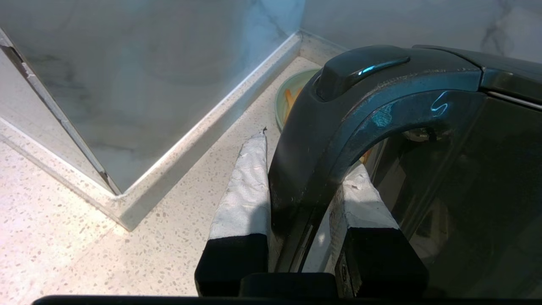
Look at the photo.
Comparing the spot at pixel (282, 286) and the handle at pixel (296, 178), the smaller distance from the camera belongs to the spot at pixel (282, 286).
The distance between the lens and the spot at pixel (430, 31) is 38 centimetres.
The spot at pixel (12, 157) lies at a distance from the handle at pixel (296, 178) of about 41 centimetres.
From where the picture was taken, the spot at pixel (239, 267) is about 7 centimetres away.
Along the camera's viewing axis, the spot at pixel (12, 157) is 34 centimetres out.
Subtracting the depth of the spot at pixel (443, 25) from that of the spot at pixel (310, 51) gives 12 centimetres.
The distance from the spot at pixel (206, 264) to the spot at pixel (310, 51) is 48 centimetres.
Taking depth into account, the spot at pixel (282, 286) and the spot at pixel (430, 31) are 44 centimetres apart.
